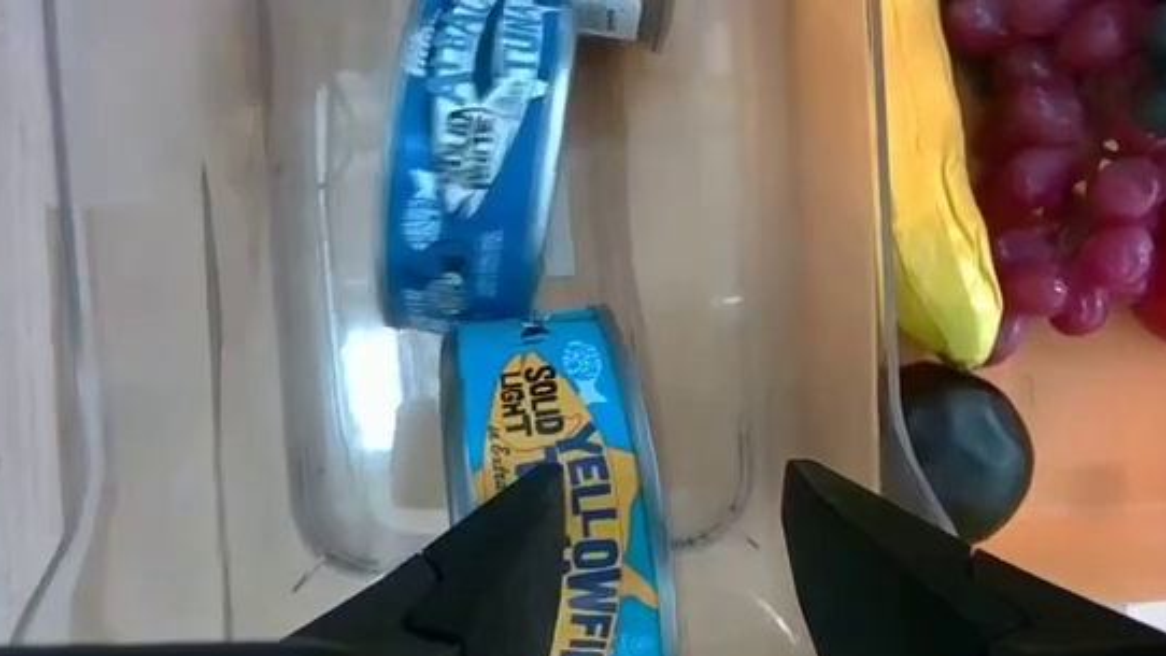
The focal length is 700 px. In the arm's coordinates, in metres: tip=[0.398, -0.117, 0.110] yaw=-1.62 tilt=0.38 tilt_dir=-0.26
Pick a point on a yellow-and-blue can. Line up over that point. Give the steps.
Yellow-and-blue can: pixel (579, 517)
Spot straight below the gripper: (622, 447)
Gap right in the image ≈ -0.017 m
Gap up in the image ≈ -0.002 m
Image right, in the arm's axes = (cos(yaw), sin(yaw)) = (cos(-1.62), sin(-1.62)) = (-0.049, -0.999)
Image up, in the arm's axes = (-sin(yaw), cos(yaw)) = (0.999, -0.049)
Move = gap right × image right + gap up × image up = -0.017 × (-0.049, -0.999) + (-0.002) × (0.999, -0.049) = (-0.001, 0.017) m
Goal = tip + move = (0.398, -0.117) + (-0.001, 0.017) = (0.397, -0.100) m
Distance to move = √((-0.001)² + 0.017²) = 0.017 m
Lined up already (within 0.02 m)? 0.017 < 0.02, so yes
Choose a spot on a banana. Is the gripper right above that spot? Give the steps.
Banana: pixel (936, 194)
Spot straight below the gripper: (622, 447)
Gap right in the image ≈ 0.084 m
Gap up in the image ≈ 0.073 m
Image right, in the arm's axes = (cos(yaw), sin(yaw)) = (cos(-1.62), sin(-1.62)) = (-0.049, -0.999)
Image up, in the arm's axes = (-sin(yaw), cos(yaw)) = (0.999, -0.049)
Move = gap right × image right + gap up × image up = 0.084 × (-0.049, -0.999) + 0.073 × (0.999, -0.049) = (0.069, -0.087) m
Goal = tip + move = (0.398, -0.117) + (0.069, -0.087) = (0.467, -0.204) m
Distance to move = √(0.069² + (-0.087)²) = 0.111 m
Lined up (within 0.02 m)? 0.111 ≥ 0.02, so no
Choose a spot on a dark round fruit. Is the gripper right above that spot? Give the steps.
Dark round fruit: pixel (964, 439)
Spot straight below the gripper: (622, 447)
Gap right in the image ≈ 0.089 m
Gap up in the image ≈ 0.004 m
Image right, in the arm's axes = (cos(yaw), sin(yaw)) = (cos(-1.62), sin(-1.62)) = (-0.049, -0.999)
Image up, in the arm's axes = (-sin(yaw), cos(yaw)) = (0.999, -0.049)
Move = gap right × image right + gap up × image up = 0.089 × (-0.049, -0.999) + 0.004 × (0.999, -0.049) = (0.000, -0.089) m
Goal = tip + move = (0.398, -0.117) + (0.000, -0.089) = (0.398, -0.206) m
Distance to move = √(0.000² + (-0.089)²) = 0.089 m
Lined up (within 0.02 m)? 0.089 ≥ 0.02, so no
